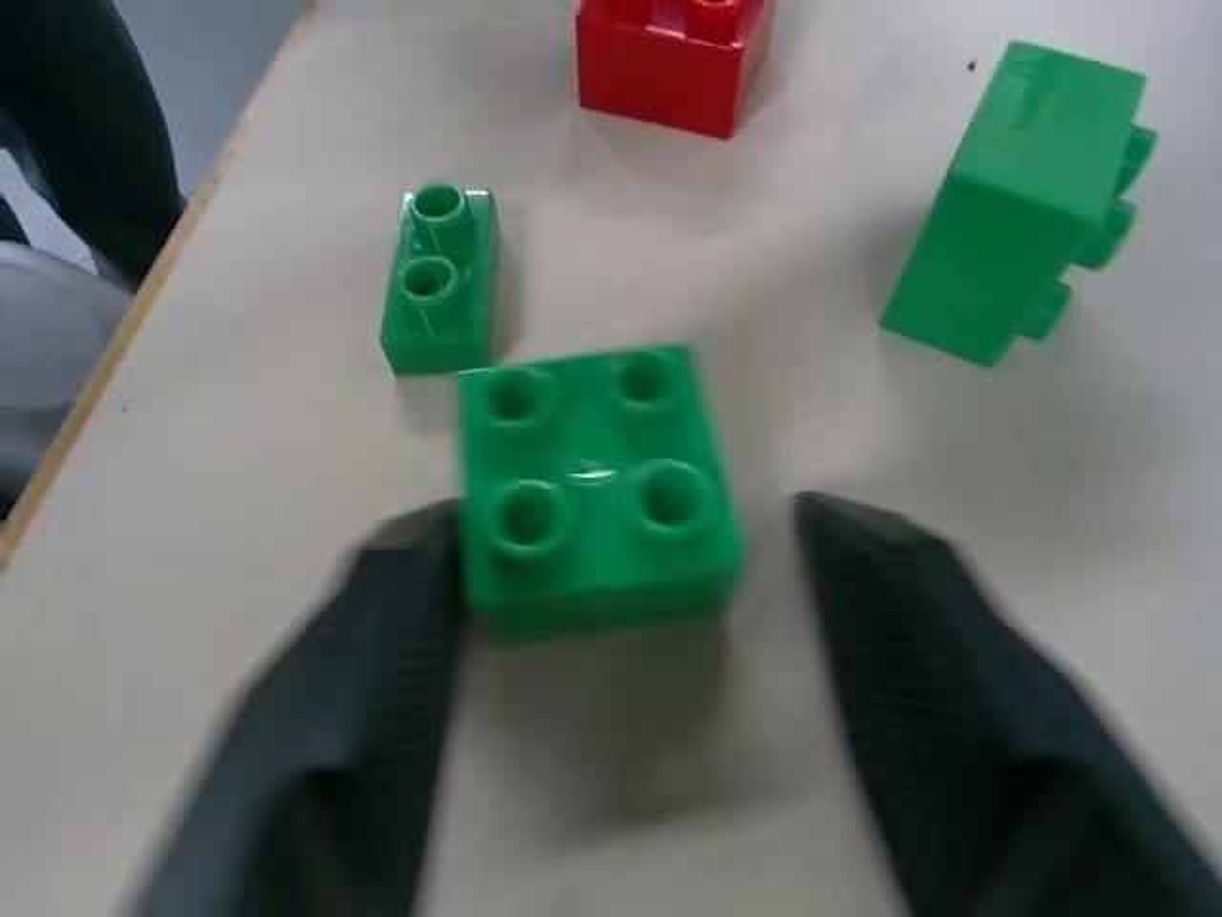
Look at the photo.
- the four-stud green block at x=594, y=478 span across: 3.1 cm
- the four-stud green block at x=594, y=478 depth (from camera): 8.8 cm
